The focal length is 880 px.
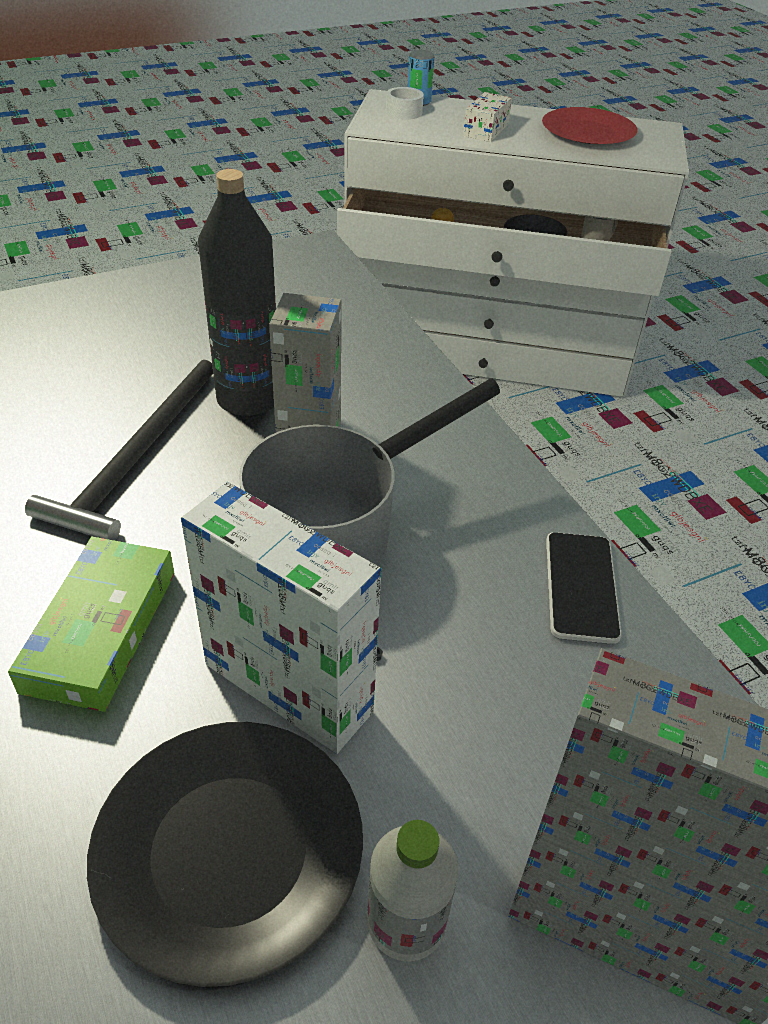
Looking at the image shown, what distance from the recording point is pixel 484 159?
86.11 inches

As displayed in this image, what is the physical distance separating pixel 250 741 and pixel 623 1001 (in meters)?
0.38

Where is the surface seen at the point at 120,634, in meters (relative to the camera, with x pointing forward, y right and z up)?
(0.874, -0.260, -0.121)

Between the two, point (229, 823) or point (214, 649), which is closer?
point (229, 823)

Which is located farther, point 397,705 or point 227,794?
point 397,705

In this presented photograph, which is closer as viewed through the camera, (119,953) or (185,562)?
(119,953)

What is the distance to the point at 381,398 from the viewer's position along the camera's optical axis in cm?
122.8

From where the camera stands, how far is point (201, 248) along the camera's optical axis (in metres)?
1.04

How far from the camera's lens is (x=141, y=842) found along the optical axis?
2.482 ft

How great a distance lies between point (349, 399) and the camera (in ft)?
4.01

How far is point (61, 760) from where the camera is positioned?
0.82 m

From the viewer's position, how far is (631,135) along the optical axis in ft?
7.33

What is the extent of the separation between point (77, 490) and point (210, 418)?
20.3cm

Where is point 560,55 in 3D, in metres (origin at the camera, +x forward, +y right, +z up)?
(4.794, 0.956, 2.473)

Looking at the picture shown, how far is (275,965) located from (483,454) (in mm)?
668

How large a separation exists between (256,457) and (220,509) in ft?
0.83

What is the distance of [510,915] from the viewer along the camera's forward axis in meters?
0.73
